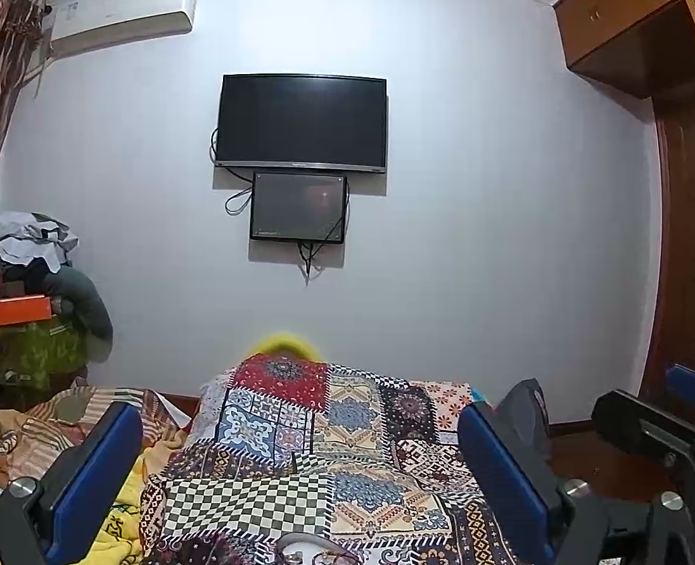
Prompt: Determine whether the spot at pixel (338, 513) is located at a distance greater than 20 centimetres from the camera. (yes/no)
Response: yes

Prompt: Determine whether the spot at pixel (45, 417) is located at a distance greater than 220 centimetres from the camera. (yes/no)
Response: no

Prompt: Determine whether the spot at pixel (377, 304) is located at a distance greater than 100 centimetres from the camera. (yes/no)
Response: yes

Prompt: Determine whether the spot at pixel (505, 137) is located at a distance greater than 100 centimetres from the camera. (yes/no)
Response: yes

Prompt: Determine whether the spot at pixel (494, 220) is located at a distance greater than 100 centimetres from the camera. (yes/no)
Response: yes

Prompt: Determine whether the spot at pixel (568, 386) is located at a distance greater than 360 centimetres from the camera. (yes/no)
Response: no

